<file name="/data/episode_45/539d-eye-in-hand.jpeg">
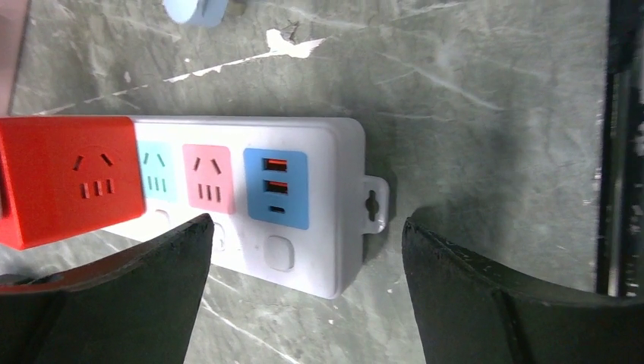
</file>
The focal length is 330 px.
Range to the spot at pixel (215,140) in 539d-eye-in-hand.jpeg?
15.6 cm
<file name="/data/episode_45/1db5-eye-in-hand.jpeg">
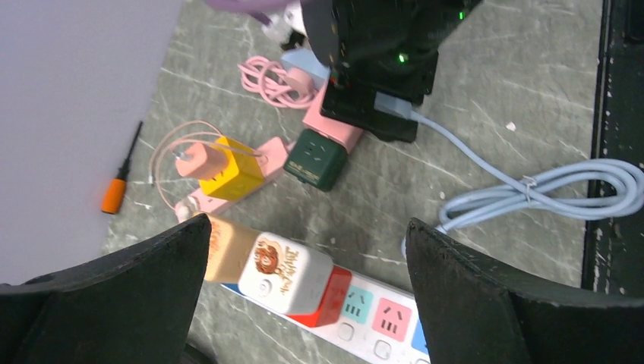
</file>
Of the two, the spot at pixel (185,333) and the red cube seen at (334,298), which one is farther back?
the red cube seen at (334,298)
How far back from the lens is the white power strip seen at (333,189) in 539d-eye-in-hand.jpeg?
13.3 cm
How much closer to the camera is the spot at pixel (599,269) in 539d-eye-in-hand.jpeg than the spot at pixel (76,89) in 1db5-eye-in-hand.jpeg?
41.0 cm
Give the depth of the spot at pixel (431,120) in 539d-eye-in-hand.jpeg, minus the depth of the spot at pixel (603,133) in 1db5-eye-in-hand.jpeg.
-18.7 cm
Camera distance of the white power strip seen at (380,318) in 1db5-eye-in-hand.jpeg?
34.0 cm
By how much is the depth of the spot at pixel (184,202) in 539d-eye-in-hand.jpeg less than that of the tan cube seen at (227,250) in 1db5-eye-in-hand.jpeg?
12.6 cm
